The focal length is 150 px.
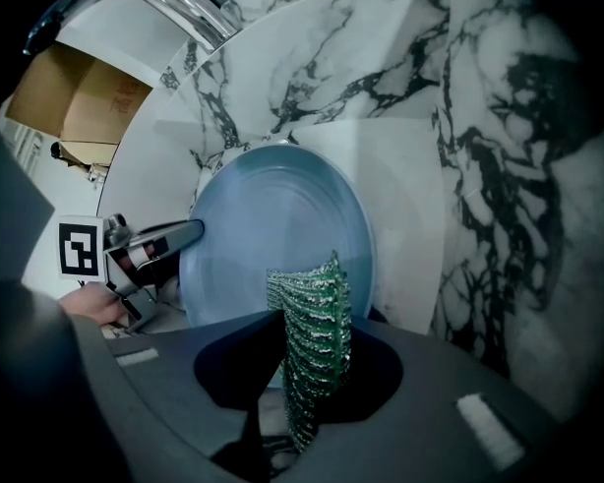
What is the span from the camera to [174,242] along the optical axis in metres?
0.156

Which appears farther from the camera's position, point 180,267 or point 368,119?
point 180,267

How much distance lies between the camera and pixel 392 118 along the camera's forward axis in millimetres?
118

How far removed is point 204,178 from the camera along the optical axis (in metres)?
0.254

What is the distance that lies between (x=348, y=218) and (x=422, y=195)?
0.071 m

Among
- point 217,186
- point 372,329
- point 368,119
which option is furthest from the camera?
point 217,186

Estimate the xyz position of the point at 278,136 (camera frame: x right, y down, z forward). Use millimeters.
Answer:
(-33, -148, 181)

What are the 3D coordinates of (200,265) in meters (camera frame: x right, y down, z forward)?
(-0.149, 0.035, 0.191)

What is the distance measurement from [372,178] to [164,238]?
0.242 m

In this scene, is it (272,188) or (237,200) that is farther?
(237,200)

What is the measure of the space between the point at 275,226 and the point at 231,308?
119 mm

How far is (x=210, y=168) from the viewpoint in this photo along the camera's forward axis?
0.249m

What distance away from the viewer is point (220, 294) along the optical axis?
0.179 metres

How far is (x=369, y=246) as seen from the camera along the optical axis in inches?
3.60

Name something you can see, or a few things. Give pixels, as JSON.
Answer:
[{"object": "scrubber", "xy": [313, 297]}]

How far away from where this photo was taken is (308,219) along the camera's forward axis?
0.139 metres

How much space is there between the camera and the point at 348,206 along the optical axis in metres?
0.108

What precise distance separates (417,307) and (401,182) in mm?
108
